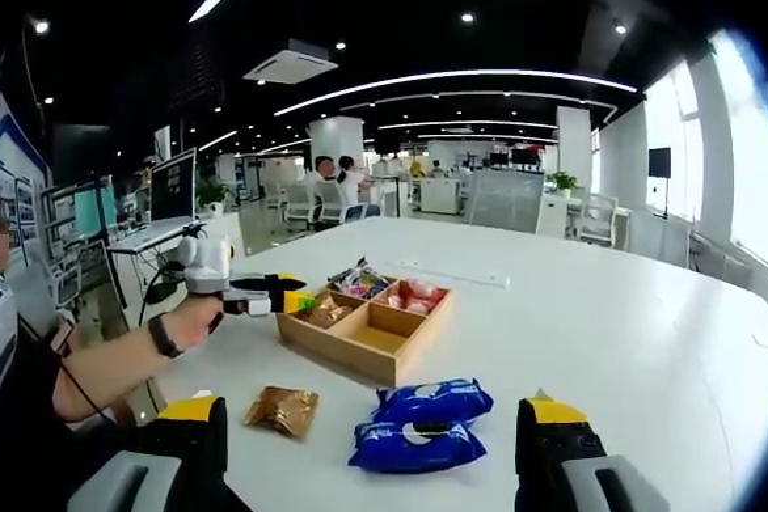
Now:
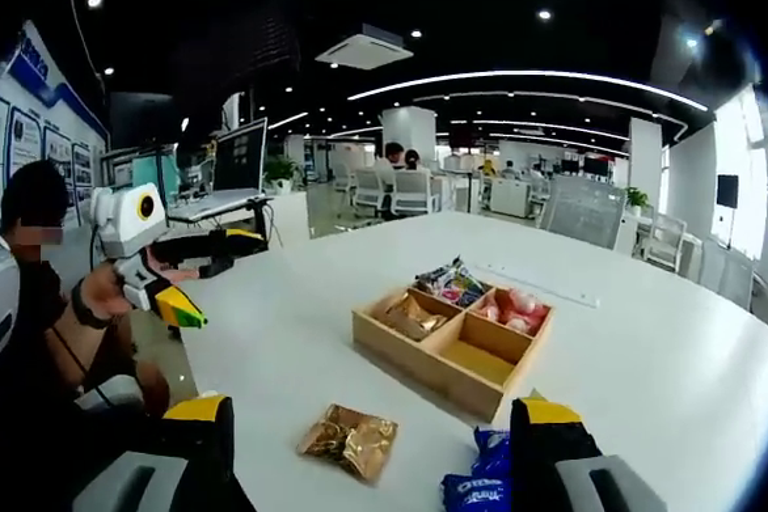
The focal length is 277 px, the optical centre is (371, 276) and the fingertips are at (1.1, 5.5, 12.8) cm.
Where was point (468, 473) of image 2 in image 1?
[370, 420]
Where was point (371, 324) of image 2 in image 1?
[290, 320]
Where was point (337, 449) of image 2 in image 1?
[271, 417]
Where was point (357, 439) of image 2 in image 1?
[285, 407]
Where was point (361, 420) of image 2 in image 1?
[287, 394]
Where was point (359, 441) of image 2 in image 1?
[287, 409]
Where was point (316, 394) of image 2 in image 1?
[253, 381]
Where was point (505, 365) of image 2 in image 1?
[402, 340]
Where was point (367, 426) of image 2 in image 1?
[292, 398]
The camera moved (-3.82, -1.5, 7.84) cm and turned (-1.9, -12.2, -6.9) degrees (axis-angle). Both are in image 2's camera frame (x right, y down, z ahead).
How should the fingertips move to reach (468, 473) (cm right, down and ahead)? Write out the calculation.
Match in image 1: (370, 420)
Lens distortion: too large to triangulate
Estimated depth ≈ 17.7 cm
Right of the camera ≈ 8.1 cm
Down from the camera ≈ 16.4 cm
Offset = (right, down, depth) - fingertips = (8.1, 16.4, 17.7) - (1.1, 5.5, 12.8) = (7.0, 10.9, 4.9) cm
Would closing now pinch that exact spot? no
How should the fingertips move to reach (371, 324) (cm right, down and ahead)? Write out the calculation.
Match in image 1: (290, 320)
Lens distortion: too large to triangulate
Estimated depth ≈ 32.0 cm
Right of the camera = (x - centre x) * depth / focal length = (371 - 371) * 32.0 / 277 = 0.0 cm
Down from the camera = (y - centre y) * depth / focal length = (324 - 276) * 32.0 / 277 = 5.5 cm
Offset = (right, down, depth) - fingertips = (0.0, 5.5, 32.0) - (1.1, 5.5, 12.8) = (-1.1, 0.0, 19.2) cm
Would closing now pinch that exact spot? no
